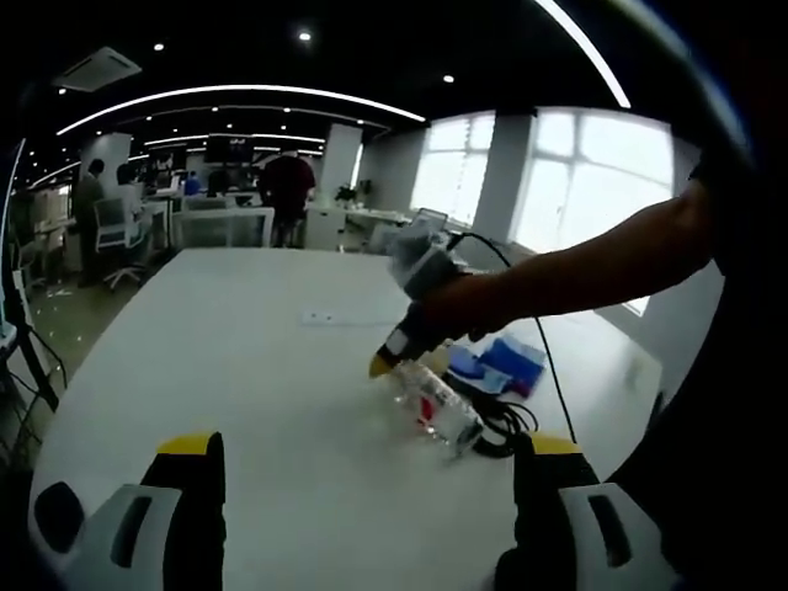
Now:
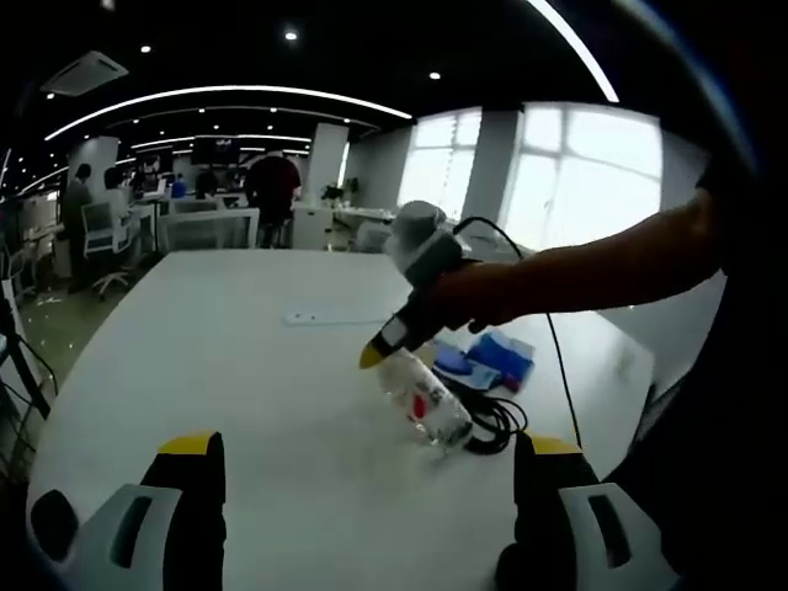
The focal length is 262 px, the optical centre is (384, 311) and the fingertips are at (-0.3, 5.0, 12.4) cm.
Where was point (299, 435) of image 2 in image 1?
[307, 434]
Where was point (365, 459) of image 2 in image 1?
[370, 459]
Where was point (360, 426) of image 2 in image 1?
[367, 427]
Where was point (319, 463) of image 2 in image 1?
[326, 462]
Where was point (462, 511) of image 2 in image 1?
[469, 512]
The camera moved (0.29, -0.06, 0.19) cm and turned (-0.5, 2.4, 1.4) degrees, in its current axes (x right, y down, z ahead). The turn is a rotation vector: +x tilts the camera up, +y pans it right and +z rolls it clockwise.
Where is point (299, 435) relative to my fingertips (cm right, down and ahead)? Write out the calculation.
Same point in image 1: (307, 434)
Lens distortion: too large to triangulate
Depth by eye ≈ 27.7 cm
Right of the camera ≈ -10.1 cm
Down from the camera ≈ 14.8 cm
From the fingertips = (right, down, depth) - fingertips = (-10.1, 14.8, 27.7) - (-0.3, 5.0, 12.4) = (-9.8, 9.8, 15.3) cm
If I closed now, would that point be between the fingertips? no
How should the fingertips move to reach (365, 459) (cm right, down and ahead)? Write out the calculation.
Same point in image 1: (370, 459)
Lens distortion: too large to triangulate
Depth by eye ≈ 26.4 cm
Right of the camera ≈ -2.2 cm
Down from the camera ≈ 17.0 cm
From the fingertips = (right, down, depth) - fingertips = (-2.2, 17.0, 26.4) - (-0.3, 5.0, 12.4) = (-1.9, 12.0, 14.0) cm
If I closed now, would that point be between the fingertips? no
